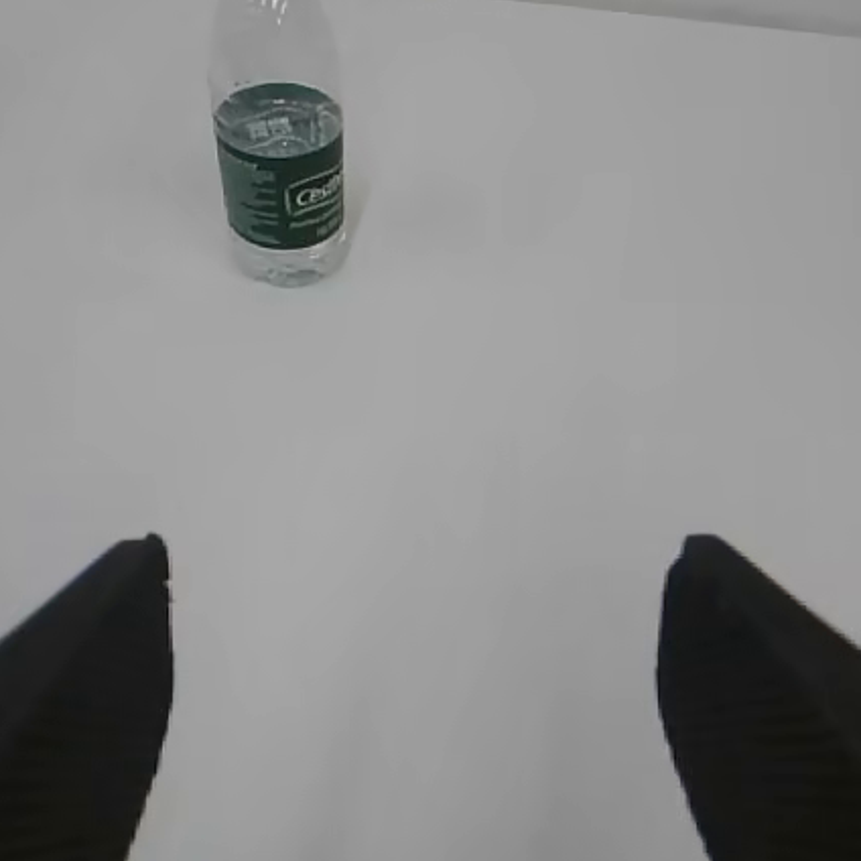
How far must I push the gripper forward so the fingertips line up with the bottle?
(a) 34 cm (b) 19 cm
(a) 34 cm

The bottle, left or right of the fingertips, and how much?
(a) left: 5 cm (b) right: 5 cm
(a) left: 5 cm

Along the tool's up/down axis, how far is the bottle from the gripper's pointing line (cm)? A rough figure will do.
Up: 1 cm

